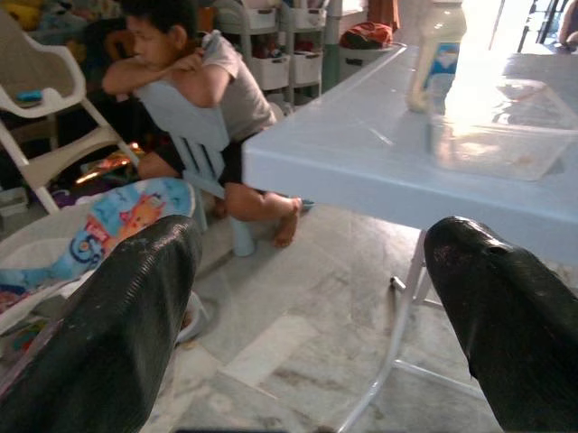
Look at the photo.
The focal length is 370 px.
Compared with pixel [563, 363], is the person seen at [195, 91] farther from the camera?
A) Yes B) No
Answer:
A
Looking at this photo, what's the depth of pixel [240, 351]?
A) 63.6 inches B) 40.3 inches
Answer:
B
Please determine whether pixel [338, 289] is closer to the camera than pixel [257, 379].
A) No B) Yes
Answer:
A
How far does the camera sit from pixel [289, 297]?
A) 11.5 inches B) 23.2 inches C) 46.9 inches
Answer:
C
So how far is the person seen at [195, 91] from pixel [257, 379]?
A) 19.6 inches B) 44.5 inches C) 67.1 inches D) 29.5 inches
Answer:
D
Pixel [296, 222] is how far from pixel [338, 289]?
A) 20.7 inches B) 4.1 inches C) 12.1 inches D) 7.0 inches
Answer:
C
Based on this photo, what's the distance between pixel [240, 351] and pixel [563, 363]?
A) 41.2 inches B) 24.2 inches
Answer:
A
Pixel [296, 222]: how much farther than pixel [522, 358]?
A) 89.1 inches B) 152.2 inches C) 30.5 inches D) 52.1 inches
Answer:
D
